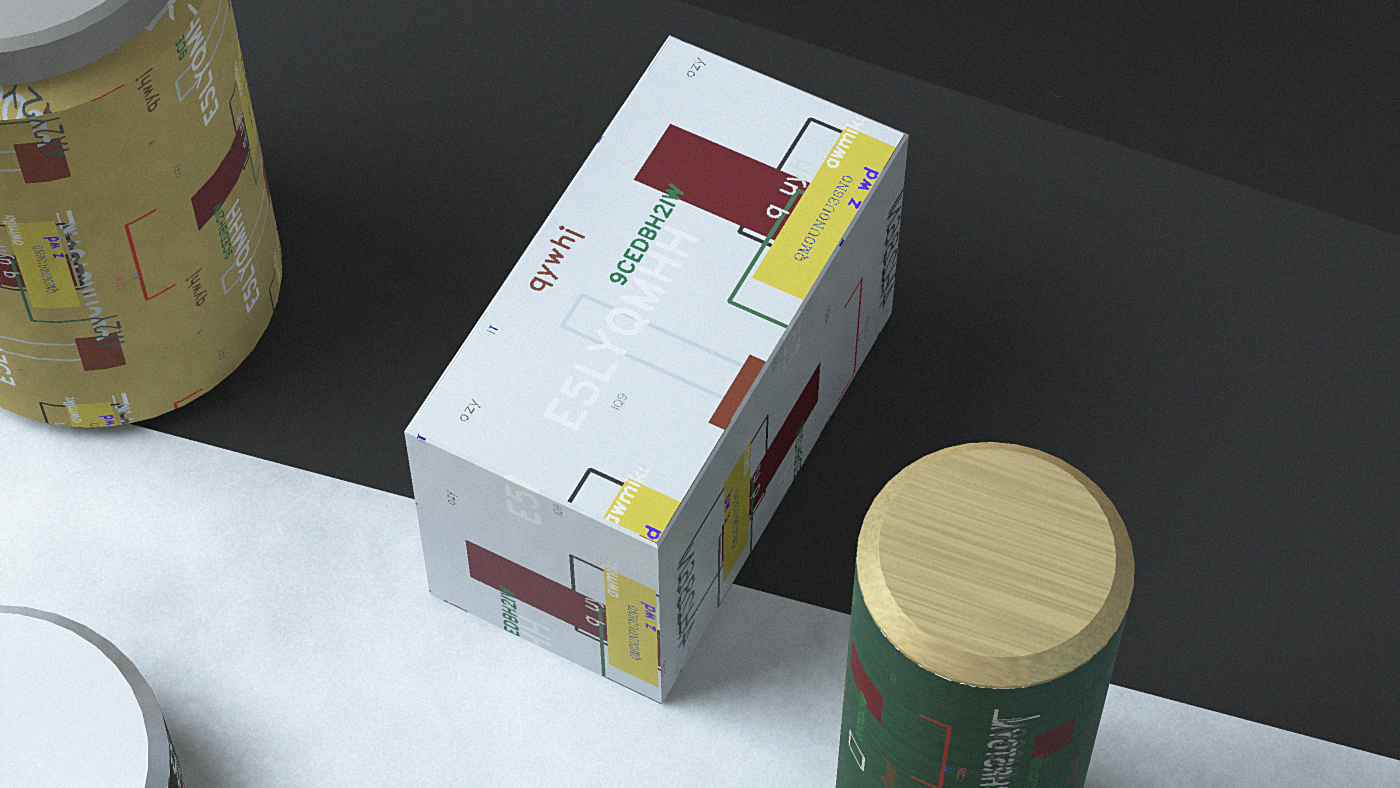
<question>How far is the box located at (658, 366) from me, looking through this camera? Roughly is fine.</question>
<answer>about 681 millimeters</answer>
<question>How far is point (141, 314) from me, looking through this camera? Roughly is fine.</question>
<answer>about 721 millimeters</answer>
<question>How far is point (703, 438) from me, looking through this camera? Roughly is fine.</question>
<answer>about 671 millimeters</answer>
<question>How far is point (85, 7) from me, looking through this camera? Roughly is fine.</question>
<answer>about 640 millimeters</answer>
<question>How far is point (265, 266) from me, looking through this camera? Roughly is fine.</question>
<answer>about 757 millimeters</answer>
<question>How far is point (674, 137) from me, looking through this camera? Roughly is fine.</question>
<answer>about 713 millimeters</answer>
